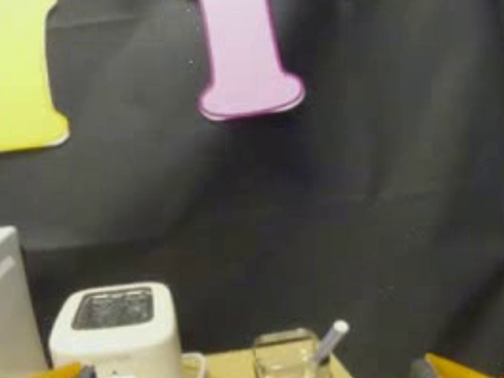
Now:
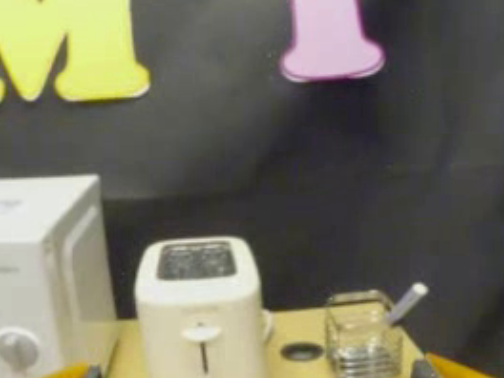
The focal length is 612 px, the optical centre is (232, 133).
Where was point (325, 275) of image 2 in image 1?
[263, 314]
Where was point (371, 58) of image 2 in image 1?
[291, 91]
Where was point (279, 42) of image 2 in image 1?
[197, 81]
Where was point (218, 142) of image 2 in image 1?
[142, 186]
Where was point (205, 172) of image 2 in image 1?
[131, 218]
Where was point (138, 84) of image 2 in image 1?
[57, 132]
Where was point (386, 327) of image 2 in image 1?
[316, 365]
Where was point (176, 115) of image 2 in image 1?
[98, 161]
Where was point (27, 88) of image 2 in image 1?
out of view
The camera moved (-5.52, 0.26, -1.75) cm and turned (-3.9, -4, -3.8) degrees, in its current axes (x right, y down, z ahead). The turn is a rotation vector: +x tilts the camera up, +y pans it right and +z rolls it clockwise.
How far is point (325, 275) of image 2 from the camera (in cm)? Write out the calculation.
In image 1: (263, 314)
Lens distortion: too large to triangulate
Depth by eye ≈ 98.3 cm
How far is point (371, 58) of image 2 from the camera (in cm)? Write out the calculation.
In image 1: (291, 91)
Lens distortion: too large to triangulate
Depth by eye ≈ 96.5 cm
